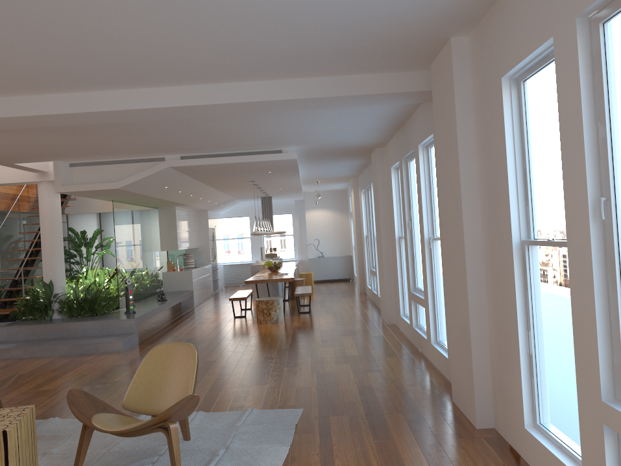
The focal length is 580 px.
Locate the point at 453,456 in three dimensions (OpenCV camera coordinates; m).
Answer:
(0.91, 1.41, 3.64)

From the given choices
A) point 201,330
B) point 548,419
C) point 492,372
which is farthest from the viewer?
point 201,330

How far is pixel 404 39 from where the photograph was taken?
4.09 m

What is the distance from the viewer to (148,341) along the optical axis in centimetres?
865

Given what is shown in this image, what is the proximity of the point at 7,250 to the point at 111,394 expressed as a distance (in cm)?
671

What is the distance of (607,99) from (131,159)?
694 cm

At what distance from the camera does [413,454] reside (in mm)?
3716

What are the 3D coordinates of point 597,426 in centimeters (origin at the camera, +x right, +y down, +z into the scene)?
(128, 86, 256)

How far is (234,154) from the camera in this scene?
824 cm

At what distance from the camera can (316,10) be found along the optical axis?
3.44 m

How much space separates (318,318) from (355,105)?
522 centimetres

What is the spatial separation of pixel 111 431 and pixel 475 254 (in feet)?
8.75

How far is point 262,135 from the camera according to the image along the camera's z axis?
7.06 meters

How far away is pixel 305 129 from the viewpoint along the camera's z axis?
685 cm

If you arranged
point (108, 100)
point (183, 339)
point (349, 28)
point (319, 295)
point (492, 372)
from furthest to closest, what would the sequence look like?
point (319, 295), point (183, 339), point (108, 100), point (492, 372), point (349, 28)

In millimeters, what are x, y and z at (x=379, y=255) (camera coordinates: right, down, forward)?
(1106, 360, 9255)

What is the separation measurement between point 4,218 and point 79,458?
8.31m

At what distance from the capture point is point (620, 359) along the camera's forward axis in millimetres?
2447

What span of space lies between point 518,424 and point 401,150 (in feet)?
14.1

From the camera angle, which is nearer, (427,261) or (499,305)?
(499,305)

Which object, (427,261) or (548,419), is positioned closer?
(548,419)

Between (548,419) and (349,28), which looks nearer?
(548,419)

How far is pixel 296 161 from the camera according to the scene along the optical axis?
8.43 m
